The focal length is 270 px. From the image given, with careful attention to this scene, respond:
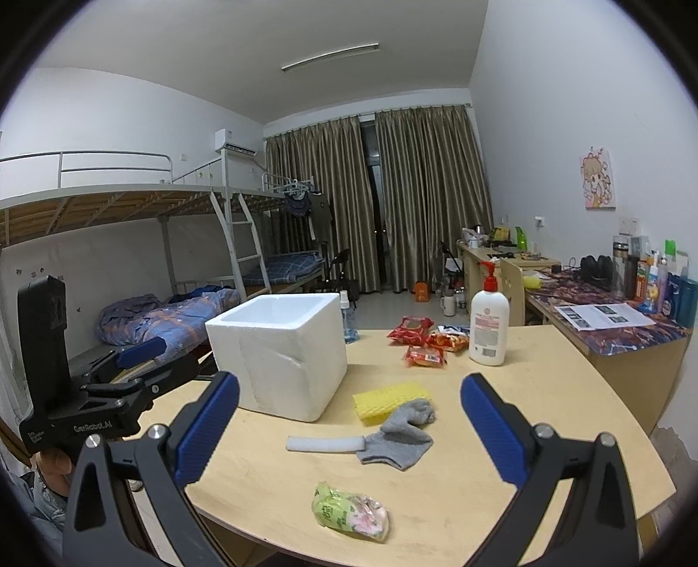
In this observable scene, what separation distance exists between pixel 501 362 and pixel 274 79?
3.754 metres

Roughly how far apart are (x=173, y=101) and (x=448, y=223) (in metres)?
3.982

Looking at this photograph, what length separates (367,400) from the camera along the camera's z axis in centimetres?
37.9

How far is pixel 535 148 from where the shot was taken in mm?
1462

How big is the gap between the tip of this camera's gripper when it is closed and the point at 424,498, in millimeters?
218

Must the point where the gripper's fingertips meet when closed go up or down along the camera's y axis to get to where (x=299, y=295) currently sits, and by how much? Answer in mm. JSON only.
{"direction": "up", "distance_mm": 40}

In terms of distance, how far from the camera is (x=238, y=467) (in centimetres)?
28.2

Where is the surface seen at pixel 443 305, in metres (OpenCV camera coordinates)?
(1.024, 0.090, 2.796)

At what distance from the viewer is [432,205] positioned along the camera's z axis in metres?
3.418

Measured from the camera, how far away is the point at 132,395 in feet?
0.344

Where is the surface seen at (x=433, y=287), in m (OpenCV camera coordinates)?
(1.150, -0.137, 3.547)

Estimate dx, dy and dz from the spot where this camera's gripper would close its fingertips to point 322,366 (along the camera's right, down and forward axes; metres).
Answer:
(-0.042, 0.068, 0.268)

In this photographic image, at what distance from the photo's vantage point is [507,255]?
5.766 feet

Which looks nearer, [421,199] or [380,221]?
[421,199]

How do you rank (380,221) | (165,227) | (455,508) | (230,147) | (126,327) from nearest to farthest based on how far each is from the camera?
(455,508)
(126,327)
(165,227)
(230,147)
(380,221)

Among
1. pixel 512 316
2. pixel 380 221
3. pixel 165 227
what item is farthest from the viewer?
pixel 380 221

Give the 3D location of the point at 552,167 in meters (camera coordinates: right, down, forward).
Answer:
(1.389, -0.887, 1.266)

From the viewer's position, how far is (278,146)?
380.1 centimetres

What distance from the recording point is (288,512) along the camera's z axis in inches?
8.55

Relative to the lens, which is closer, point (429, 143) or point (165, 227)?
point (165, 227)

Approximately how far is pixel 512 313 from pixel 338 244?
323.0 cm

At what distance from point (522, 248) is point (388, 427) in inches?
95.28

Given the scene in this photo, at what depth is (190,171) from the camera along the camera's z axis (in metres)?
1.991

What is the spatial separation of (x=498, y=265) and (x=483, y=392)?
1722 millimetres

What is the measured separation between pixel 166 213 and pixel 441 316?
308.0cm

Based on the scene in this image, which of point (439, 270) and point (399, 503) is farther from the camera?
point (439, 270)

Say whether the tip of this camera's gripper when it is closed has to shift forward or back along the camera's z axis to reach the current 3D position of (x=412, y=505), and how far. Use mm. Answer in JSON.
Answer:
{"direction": "forward", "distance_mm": 85}
